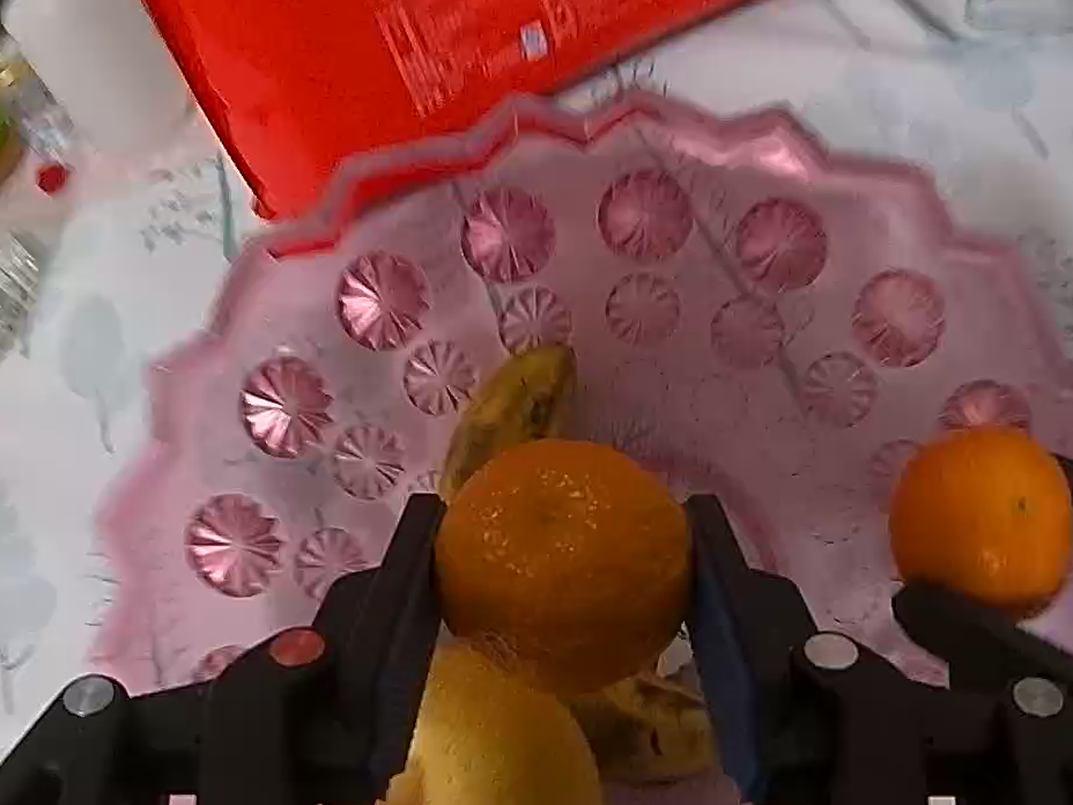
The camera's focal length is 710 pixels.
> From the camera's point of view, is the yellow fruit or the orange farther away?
the yellow fruit
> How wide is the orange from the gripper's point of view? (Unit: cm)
~3.9 cm
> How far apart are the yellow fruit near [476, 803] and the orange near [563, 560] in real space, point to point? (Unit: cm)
~6.5 cm
